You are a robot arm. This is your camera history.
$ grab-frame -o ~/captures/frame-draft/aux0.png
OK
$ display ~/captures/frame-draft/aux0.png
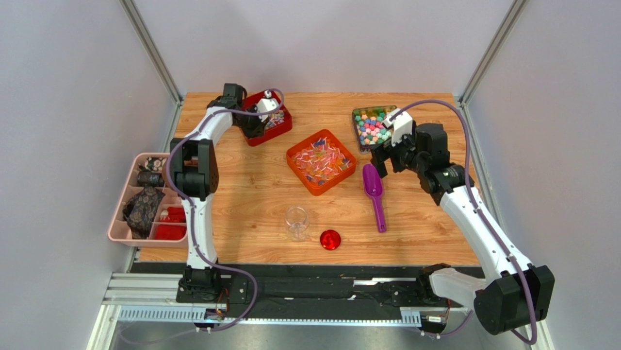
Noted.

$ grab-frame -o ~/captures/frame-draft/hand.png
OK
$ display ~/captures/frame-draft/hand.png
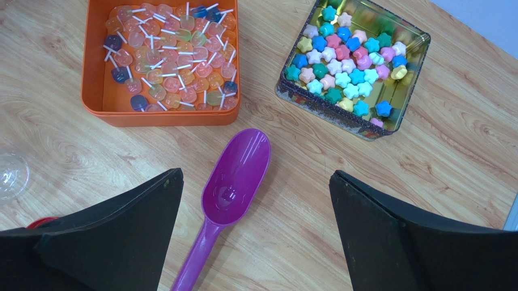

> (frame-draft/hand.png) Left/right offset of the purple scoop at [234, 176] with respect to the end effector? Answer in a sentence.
Measured sideways from the fingers, the position of the purple scoop at [234, 176] is 2.6 cm left.
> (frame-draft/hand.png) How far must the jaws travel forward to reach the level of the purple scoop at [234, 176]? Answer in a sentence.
Looking down the gripper's axis, the fingertips are behind the purple scoop at [234, 176] by 9.6 cm.
